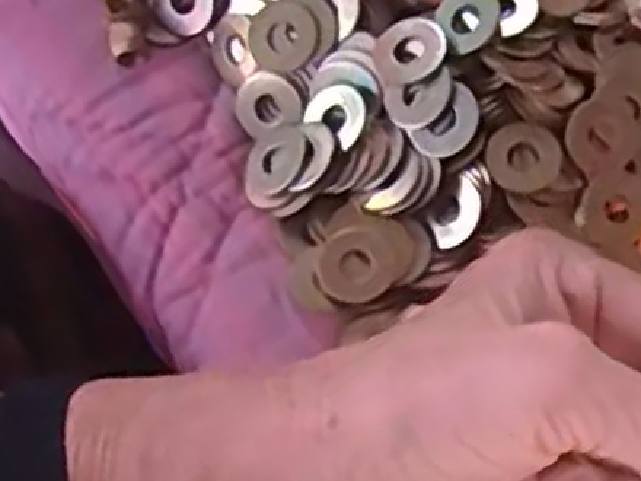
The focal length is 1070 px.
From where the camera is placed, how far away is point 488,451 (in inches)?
9.27

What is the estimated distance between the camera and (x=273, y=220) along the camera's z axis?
1.186 feet

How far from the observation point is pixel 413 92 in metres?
0.351

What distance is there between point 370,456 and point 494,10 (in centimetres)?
17.0

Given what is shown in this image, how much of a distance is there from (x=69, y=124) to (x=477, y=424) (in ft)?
0.670

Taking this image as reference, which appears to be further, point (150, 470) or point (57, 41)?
point (57, 41)

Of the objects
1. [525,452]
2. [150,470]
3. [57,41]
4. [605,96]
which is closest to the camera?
[525,452]

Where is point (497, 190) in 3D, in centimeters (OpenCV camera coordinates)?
(5.7, -1.6, 34.5)

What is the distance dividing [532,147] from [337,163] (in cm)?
6.4

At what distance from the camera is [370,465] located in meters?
0.247

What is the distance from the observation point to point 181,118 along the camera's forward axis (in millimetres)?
375

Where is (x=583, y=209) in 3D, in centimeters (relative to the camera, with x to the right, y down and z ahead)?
(8.6, -1.0, 34.7)

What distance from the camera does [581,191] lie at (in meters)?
0.347

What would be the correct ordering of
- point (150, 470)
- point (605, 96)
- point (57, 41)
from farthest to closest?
point (57, 41) > point (605, 96) > point (150, 470)

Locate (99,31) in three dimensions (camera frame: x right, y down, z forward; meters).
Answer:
(-0.078, -0.074, 0.384)

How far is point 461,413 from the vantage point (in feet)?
0.778

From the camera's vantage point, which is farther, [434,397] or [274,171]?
[274,171]

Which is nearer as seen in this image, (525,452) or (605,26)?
(525,452)

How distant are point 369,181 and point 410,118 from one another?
0.025 meters

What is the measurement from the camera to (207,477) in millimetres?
261

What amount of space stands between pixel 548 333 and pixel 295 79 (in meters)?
0.160

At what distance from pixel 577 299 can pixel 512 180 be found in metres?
0.089

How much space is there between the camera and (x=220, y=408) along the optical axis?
0.850 ft
